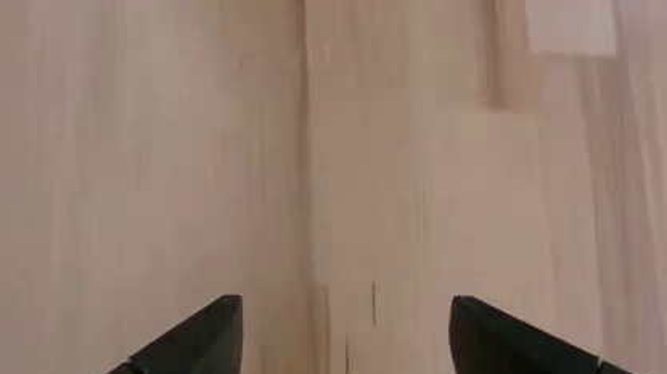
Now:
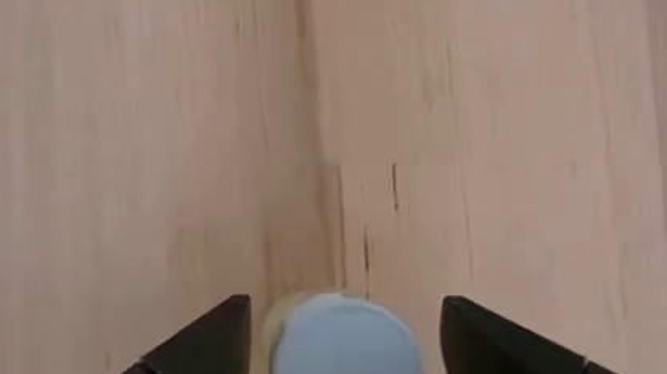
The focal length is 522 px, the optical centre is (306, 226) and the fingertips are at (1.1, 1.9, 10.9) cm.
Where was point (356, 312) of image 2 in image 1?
out of view
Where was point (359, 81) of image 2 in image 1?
[347, 211]
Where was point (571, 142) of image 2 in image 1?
[524, 269]
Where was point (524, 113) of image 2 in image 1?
[486, 243]
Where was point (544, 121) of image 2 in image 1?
[502, 251]
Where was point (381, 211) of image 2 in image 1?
[362, 326]
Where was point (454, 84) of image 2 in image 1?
[427, 217]
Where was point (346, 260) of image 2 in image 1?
out of view
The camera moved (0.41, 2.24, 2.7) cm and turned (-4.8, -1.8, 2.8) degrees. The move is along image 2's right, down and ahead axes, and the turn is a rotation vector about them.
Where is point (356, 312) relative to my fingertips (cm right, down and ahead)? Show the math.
Same point in image 1: out of view, so can't triangulate
Estimated depth ≈ 8.6 cm
Right of the camera = (x - centre x) × depth / focal length = (356 - 306) × 8.6 / 522 = 0.8 cm
Down from the camera = (y - centre y) × depth / focal length = (312 - 226) × 8.6 / 522 = 1.4 cm
Offset = (right, down, depth) - fingertips = (0.8, 1.4, 8.6) - (1.1, 1.9, 10.9) = (-0.3, -0.5, -2.3) cm
Would the fingertips close on that exact spot? maybe
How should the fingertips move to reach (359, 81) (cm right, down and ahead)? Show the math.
Same point in image 1: (347, 211)
Lens distortion: small
Corrected for the turn = (347, 211) rotated by (4.8, 1.8, -2.8) degrees = (362, 165)
Parallax in y = 165 - 81 = 84 px
Pixels from centre = 165 - 226 = -61 px
Depth = (focal length × move down - pixels from centre × move ahead) / parallax = (522 × 2.24 - (-61) × 2.7) / 84 = (1169.28 - (-164.7)) / 84 = 1333.98 / 84 = 15.9 cm
Right of the camera = (x - centre x) × depth / focal length = (359 - 306) × 15.9 / 522 = 1.6 cm
Down from the camera = (y - centre y) × depth / focal length = (81 - 226) × 15.9 / 522 = -4.4 cm
Offset = (right, down, depth) - fingertips = (1.6, -4.4, 15.9) - (1.1, 1.9, 10.9) = (0.5, -6.3, 5.0) cm
Would the fingertips close on that exact spot? no
